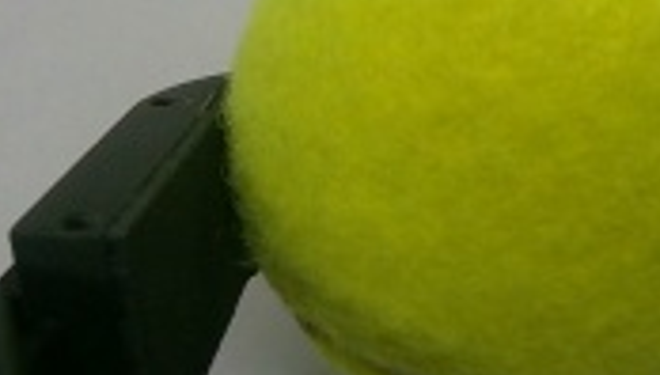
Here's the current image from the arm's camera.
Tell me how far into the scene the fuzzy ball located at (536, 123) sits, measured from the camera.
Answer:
2.7 inches
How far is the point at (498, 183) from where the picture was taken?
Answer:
2.7 inches
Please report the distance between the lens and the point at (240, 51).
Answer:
3.5 inches
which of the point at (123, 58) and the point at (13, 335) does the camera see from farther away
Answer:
the point at (123, 58)
